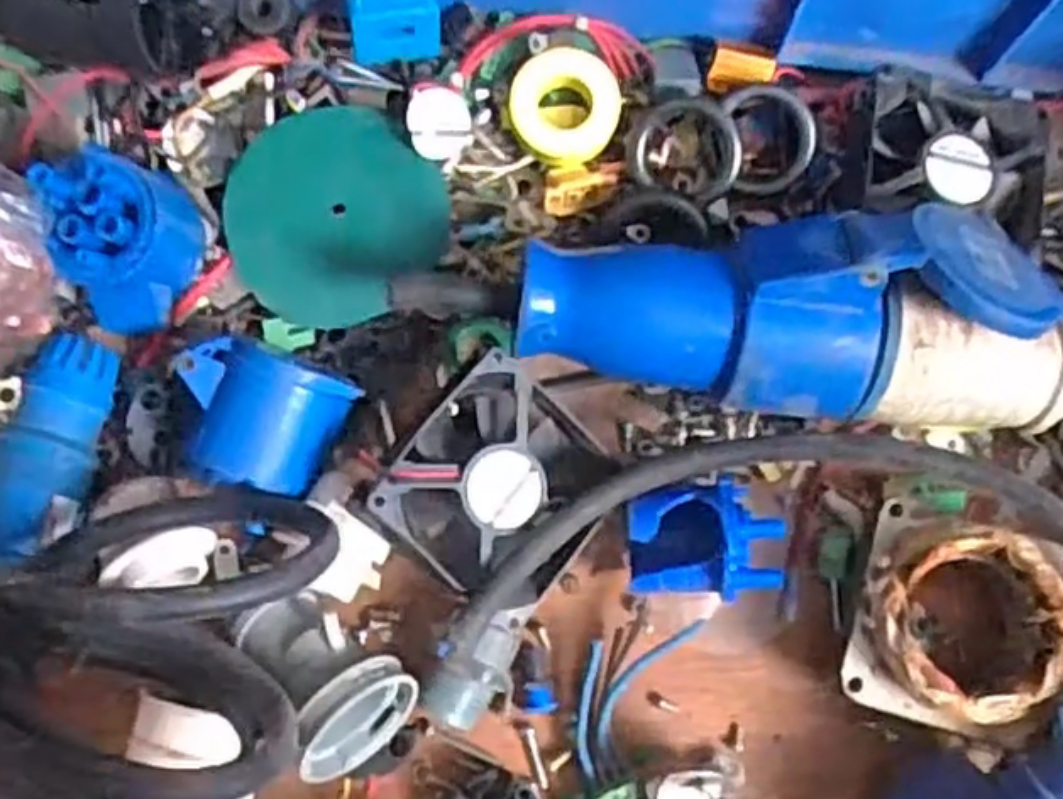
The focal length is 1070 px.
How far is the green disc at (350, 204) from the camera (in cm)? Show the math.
Opposite edges: (221, 217), (449, 217)
Real size ≈ 9.6 cm
Size in the image = 449 - 221 = 228 px
Distance from the camera = focal length · real size / size in the image = 1070 · 9.6 / 228 = 45.1 cm
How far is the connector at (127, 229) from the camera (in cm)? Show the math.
Opposite edges: (90, 146), (152, 331)
Real size ≈ 7.7 cm
Size in the image = √((152 - 90)² + (331 - 146)²) = 195 px
Distance from the camera = focal length · real size / size in the image = 1070 · 7.7 / 195 = 42.3 cm
